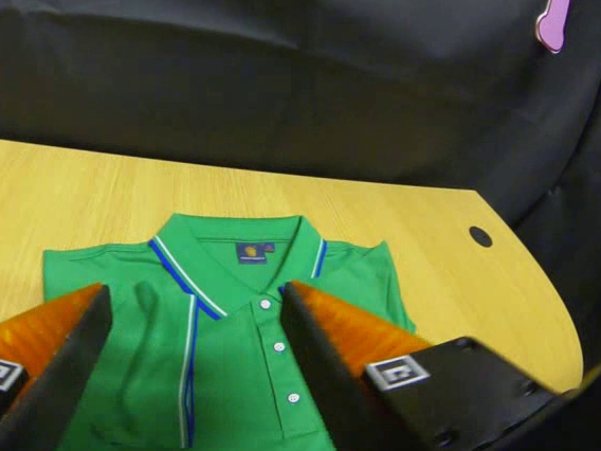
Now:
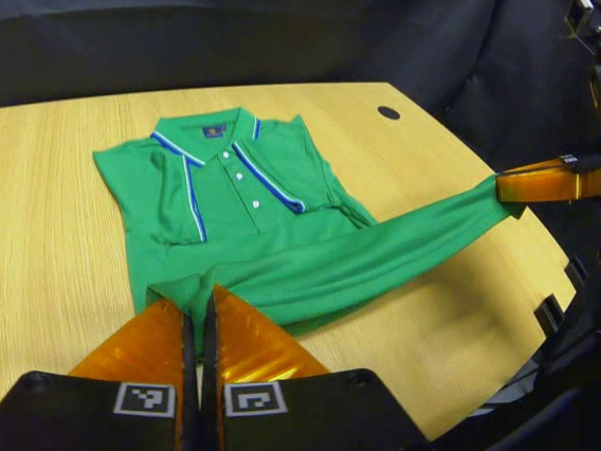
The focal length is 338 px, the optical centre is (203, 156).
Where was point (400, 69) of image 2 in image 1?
[489, 175]
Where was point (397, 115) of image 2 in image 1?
[488, 242]
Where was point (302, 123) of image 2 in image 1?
[387, 254]
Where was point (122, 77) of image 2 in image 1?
[133, 131]
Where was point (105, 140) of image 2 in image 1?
[75, 229]
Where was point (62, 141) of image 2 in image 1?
[13, 213]
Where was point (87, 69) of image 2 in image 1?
[84, 107]
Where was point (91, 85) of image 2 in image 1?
[86, 132]
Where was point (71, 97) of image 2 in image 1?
[55, 144]
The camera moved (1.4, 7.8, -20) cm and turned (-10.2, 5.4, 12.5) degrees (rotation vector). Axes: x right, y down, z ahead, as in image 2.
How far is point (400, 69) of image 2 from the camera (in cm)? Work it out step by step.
Match in image 1: (489, 175)
Lens distortion: too large to triangulate
Estimated depth ≈ 71.0 cm
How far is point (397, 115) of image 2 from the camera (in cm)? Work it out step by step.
Match in image 1: (488, 242)
Lens distortion: too large to triangulate
Estimated depth ≈ 60.1 cm
